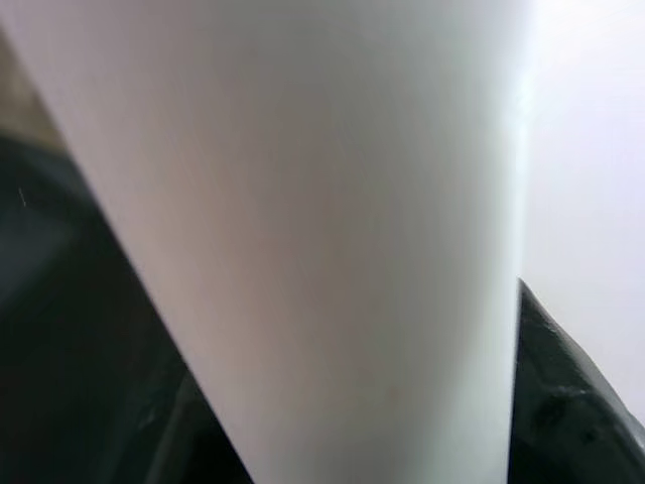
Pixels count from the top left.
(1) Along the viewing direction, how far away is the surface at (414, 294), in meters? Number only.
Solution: 0.061
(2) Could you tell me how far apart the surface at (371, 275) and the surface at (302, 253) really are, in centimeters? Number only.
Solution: 1.1
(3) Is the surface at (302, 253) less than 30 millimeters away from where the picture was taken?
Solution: no
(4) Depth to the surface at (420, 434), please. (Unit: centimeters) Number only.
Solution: 6.7
